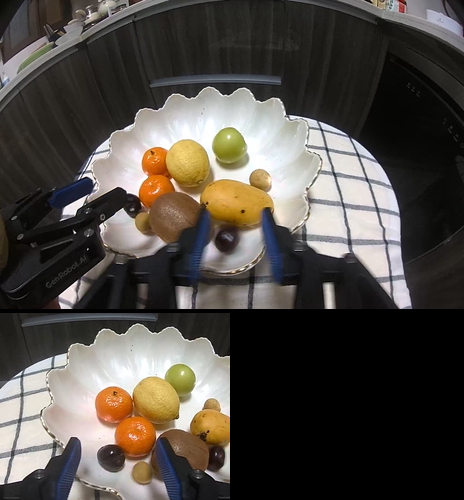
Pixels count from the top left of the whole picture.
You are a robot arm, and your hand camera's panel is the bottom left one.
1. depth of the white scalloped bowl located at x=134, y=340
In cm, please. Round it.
29
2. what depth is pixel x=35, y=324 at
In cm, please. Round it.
63
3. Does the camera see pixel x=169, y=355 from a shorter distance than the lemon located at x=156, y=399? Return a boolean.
false
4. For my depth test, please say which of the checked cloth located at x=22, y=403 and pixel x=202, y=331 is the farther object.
pixel x=202, y=331
